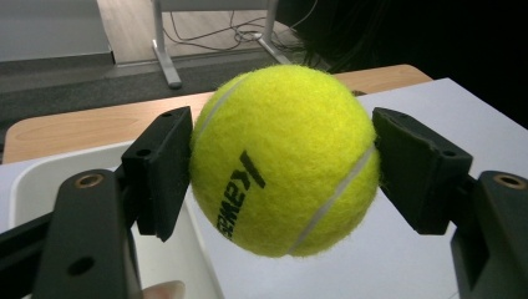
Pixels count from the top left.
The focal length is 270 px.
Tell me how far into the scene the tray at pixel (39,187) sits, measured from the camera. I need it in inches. 7.2
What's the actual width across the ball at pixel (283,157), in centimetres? 5.4
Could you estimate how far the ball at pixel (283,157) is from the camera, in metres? 0.062
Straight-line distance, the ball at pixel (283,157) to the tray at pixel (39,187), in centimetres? 20.1
